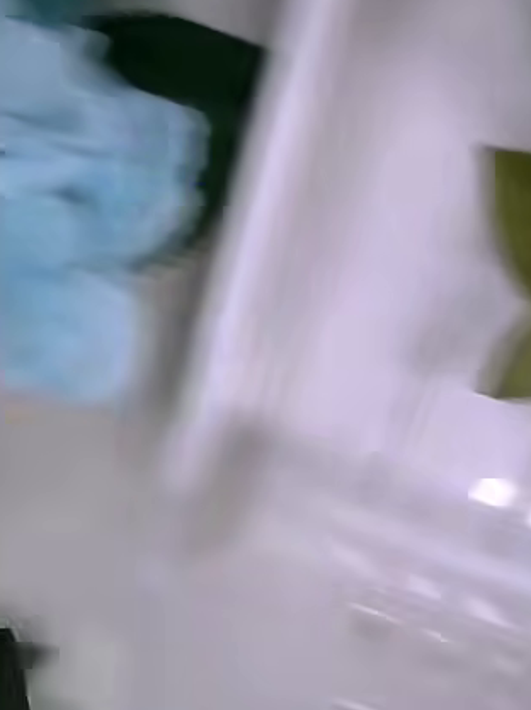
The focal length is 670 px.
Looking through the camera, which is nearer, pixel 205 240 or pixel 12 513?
pixel 205 240

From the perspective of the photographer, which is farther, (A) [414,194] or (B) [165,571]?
(B) [165,571]

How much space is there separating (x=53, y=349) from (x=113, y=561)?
0.146 metres

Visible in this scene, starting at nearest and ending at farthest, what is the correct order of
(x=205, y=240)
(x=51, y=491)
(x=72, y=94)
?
(x=72, y=94) < (x=205, y=240) < (x=51, y=491)

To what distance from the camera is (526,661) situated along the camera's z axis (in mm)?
261

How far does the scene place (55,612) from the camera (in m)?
0.314

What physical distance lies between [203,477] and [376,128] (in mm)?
132

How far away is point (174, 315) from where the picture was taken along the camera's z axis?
0.246 m

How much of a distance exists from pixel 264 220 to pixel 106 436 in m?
0.125

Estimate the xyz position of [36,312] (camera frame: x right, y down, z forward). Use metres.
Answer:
(-0.059, -0.011, 0.176)

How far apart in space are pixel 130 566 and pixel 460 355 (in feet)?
0.555

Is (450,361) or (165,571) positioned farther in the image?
(165,571)

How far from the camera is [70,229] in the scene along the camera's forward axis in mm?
175

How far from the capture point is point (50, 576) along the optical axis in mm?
306

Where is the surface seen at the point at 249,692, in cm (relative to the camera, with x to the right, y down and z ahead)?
(-0.7, 15.0, 30.7)

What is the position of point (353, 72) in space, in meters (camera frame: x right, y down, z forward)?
(0.026, -0.086, 0.197)

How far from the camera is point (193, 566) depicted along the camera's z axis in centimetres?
28.7

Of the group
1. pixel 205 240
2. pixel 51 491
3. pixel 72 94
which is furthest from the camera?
pixel 51 491

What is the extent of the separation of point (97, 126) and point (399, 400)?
131 mm

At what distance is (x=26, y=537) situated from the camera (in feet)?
0.986

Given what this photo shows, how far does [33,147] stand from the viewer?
0.536 feet

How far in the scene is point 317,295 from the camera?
0.224 meters

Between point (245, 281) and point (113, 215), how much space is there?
0.139 feet
